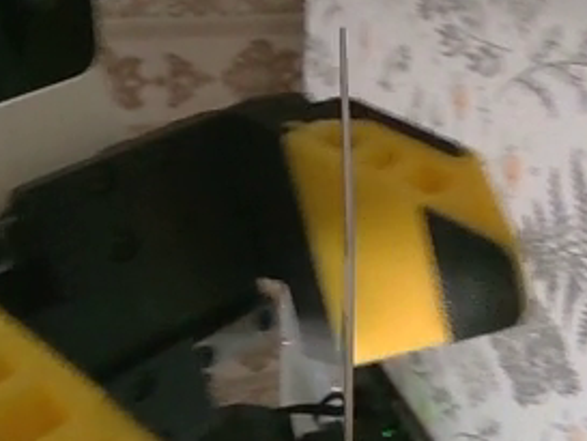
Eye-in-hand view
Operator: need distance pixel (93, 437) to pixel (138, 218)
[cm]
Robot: ~7.7 cm
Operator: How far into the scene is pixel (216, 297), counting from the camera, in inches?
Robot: ~7.8 in
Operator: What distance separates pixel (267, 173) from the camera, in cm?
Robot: ~18.8 cm
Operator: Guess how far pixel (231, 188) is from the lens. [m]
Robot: ~0.197 m
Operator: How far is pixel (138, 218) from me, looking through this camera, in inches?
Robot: ~7.2 in
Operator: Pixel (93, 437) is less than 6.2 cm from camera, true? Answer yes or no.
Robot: no
